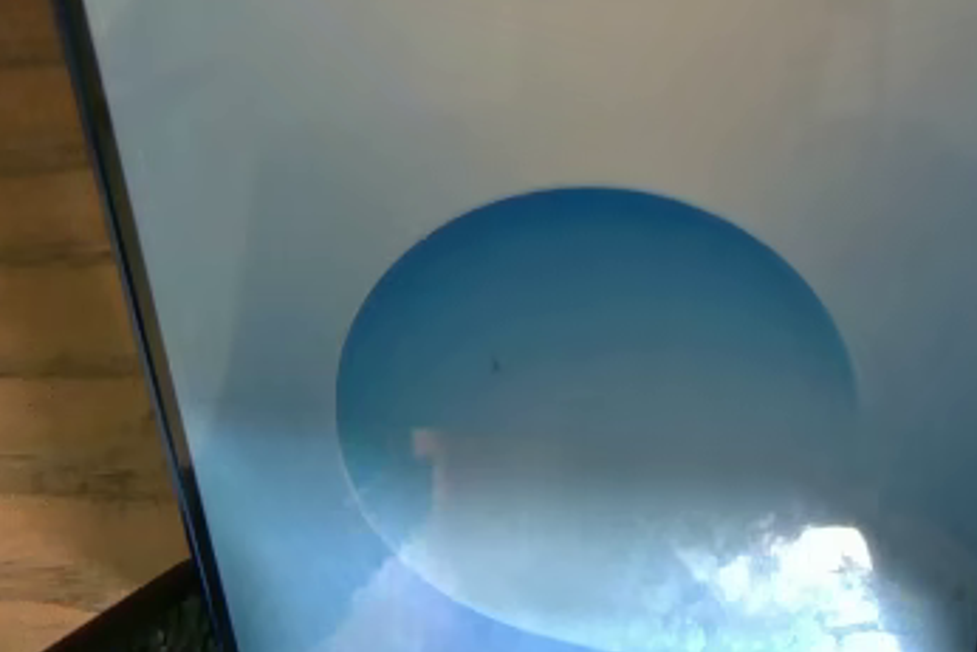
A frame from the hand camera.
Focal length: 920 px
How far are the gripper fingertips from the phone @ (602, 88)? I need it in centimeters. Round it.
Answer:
6 centimeters.
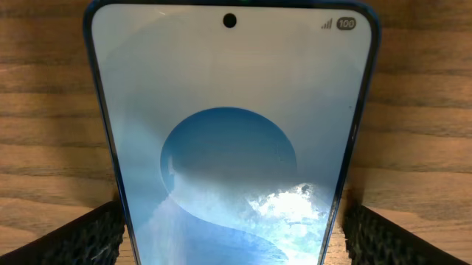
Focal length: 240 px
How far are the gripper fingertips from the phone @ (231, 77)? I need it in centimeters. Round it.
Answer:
6 centimeters.
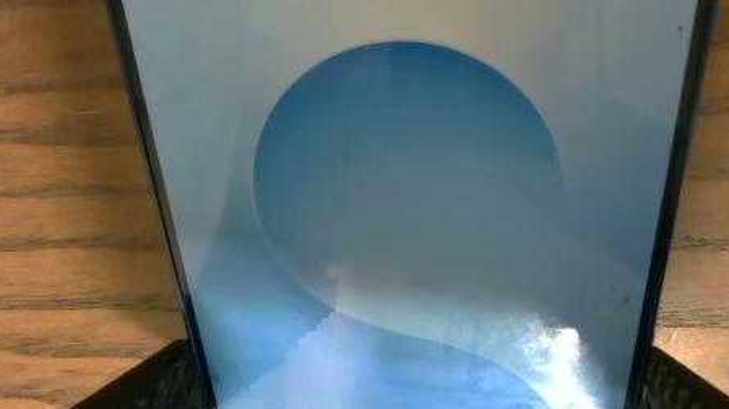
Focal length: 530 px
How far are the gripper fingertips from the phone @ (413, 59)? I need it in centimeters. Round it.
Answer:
6 centimeters.
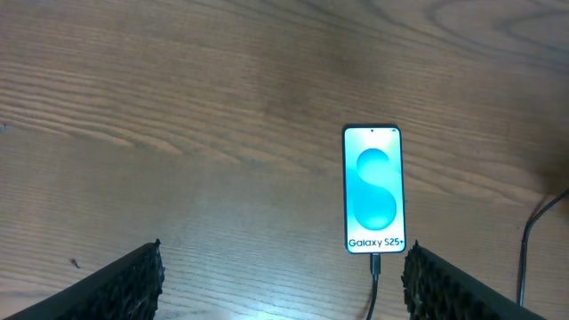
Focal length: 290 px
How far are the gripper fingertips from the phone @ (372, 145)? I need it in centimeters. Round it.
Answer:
30 centimeters.
